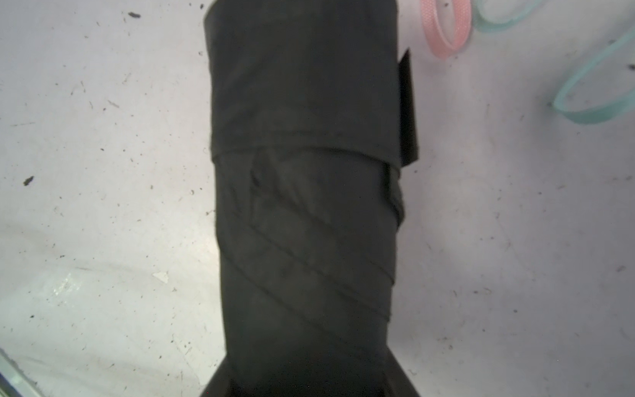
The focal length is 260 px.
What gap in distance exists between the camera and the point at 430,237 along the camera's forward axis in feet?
0.398

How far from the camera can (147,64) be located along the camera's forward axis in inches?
5.38

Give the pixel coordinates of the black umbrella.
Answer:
(301,235)

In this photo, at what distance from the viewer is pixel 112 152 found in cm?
13.7

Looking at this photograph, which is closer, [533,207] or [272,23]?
[272,23]

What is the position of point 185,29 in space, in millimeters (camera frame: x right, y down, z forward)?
(-70, -83, 135)

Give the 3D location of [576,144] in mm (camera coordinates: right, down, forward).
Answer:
(112, -22, 117)

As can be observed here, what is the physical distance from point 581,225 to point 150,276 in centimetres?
20.7

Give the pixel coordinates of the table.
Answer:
(62, 156)

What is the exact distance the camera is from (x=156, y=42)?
5.37 inches

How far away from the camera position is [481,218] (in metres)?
0.120

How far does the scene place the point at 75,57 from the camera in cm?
14.1

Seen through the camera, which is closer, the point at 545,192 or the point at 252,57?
the point at 252,57

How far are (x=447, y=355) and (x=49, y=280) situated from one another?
0.215 meters

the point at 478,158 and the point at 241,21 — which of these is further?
the point at 478,158

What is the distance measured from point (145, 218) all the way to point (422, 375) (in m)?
0.157

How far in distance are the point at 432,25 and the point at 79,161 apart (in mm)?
196

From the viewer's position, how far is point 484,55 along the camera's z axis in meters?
0.121

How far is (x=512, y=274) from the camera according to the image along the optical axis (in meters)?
0.118
